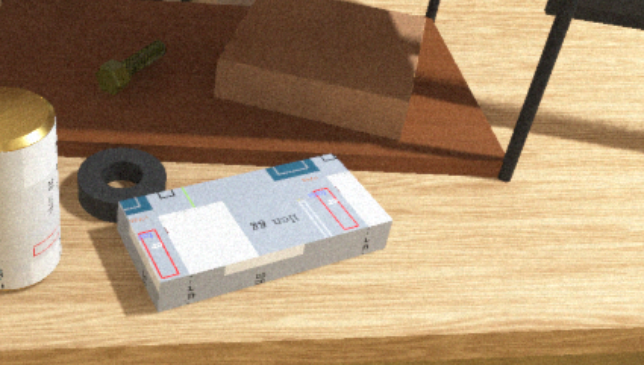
1. Tell which is farther away: the can located at x=5, y=185 or the box located at x=323, y=61. Format: JSON
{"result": "box"}
2. Tell which is farther away: the bolt located at x=123, y=71 or pixel x=334, y=280. Format: JSON
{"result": "bolt located at x=123, y=71"}
3. Tell which is farther away: pixel x=212, y=79 or pixel x=593, y=309. Format: JSON
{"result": "pixel x=212, y=79"}
